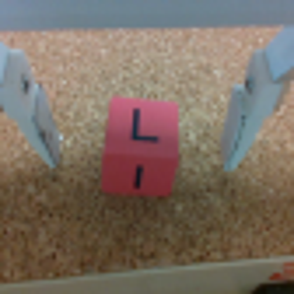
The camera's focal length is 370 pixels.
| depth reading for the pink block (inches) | 6 |
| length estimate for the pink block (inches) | 2 |
